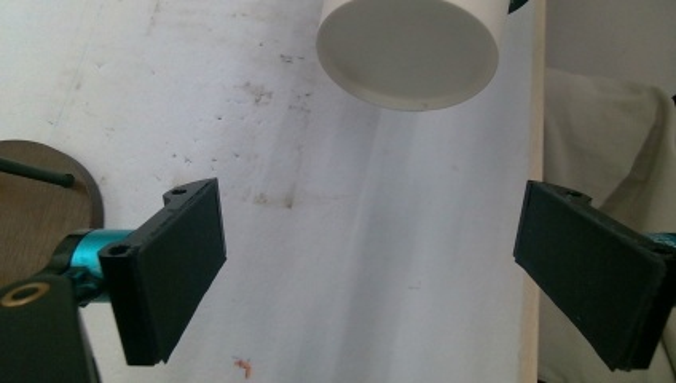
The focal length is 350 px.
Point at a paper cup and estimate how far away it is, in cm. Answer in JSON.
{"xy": [407, 51], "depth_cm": 10.2}
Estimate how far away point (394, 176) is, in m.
0.21
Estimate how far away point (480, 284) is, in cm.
19.5
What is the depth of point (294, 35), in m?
0.23
